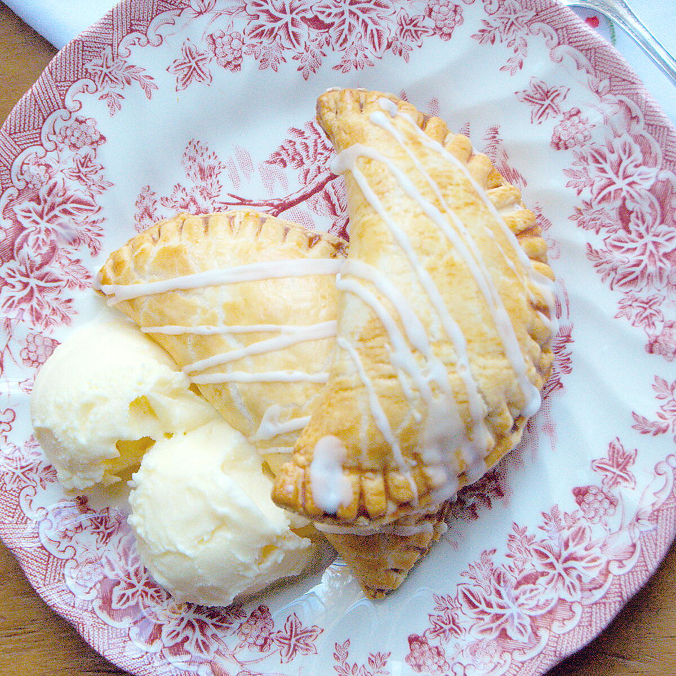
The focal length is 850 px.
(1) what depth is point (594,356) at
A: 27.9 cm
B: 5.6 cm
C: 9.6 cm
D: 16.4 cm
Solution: A: 27.9 cm
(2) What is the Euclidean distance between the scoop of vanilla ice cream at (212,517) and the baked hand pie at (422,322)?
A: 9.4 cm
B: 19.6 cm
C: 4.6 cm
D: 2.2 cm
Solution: A: 9.4 cm
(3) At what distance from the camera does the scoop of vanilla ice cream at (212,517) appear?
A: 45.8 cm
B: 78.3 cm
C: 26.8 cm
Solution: C: 26.8 cm
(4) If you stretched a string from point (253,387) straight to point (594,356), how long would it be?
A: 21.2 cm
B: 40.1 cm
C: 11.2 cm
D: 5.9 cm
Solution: C: 11.2 cm
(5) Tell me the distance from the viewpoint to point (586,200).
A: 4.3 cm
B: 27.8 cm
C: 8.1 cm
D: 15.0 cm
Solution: B: 27.8 cm
